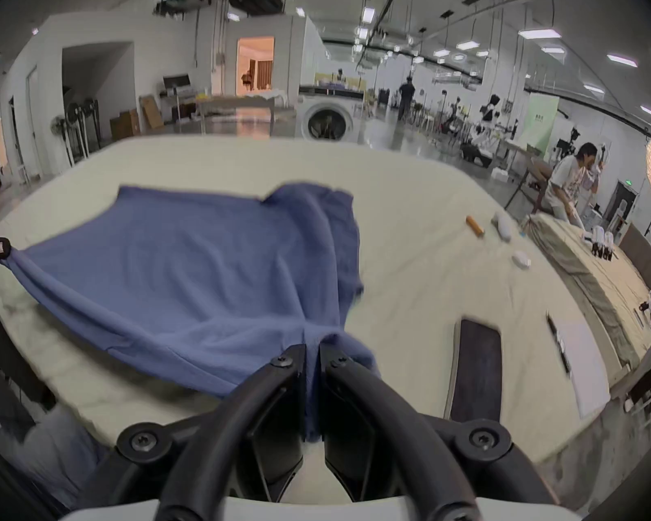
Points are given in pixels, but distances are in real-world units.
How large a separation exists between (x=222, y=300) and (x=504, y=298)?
47.8 centimetres

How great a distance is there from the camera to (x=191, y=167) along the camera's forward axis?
622 millimetres

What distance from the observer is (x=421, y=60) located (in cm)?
509.1

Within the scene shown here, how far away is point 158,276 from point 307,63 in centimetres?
749.9

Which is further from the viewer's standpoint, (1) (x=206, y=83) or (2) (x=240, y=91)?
(2) (x=240, y=91)

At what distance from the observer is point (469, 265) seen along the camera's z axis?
0.406 meters

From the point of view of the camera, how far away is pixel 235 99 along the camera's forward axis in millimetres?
1589

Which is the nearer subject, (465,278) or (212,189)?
(465,278)

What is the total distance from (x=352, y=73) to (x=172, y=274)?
797.8cm

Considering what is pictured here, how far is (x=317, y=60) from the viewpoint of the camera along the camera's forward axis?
17.505ft

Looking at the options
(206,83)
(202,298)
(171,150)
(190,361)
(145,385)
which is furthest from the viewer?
(206,83)

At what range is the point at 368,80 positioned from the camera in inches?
226.14

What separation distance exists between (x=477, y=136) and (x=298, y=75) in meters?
4.891

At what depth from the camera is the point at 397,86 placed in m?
5.822

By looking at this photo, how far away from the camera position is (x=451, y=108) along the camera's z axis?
591.9 centimetres

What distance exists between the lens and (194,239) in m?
0.367

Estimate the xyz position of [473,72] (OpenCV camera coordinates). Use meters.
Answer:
(5.026, -6.139, 4.912)

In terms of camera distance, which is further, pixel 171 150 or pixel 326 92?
pixel 326 92

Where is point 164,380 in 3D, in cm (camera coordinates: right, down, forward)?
(-17.0, 13.2, 18.7)

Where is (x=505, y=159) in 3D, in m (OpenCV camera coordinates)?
(4.985, -2.679, 4.683)

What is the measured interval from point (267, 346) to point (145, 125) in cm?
621.6

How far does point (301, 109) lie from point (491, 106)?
3977 millimetres

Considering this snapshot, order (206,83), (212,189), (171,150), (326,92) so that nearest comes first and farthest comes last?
(212,189)
(171,150)
(326,92)
(206,83)
